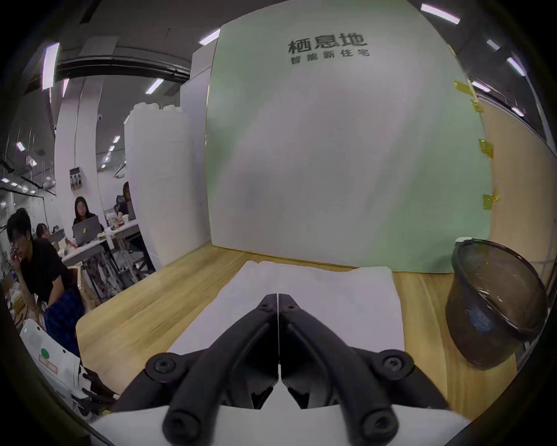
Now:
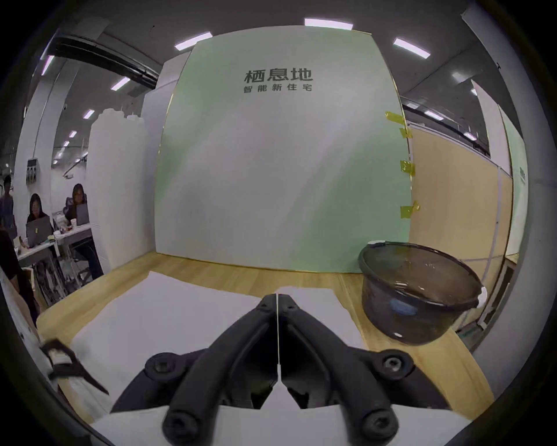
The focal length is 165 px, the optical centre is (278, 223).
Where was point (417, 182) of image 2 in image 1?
[494, 166]
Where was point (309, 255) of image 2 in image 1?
[388, 251]
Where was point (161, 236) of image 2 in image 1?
[216, 229]
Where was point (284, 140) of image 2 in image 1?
[352, 112]
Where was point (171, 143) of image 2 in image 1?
[217, 128]
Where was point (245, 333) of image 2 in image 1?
on the gripper
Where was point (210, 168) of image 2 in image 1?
[267, 151]
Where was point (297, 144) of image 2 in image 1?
[369, 116]
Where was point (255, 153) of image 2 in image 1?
[319, 129]
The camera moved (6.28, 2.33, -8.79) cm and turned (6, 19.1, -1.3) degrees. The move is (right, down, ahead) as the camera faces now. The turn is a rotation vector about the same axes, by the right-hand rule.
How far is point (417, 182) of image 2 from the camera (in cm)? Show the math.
In image 1: (494, 166)
Lens distortion: too large to triangulate
Depth by eye ≈ 52.5 cm
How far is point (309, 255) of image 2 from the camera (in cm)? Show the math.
In image 1: (388, 251)
Lens distortion: too large to triangulate
Depth by eye ≈ 60.0 cm
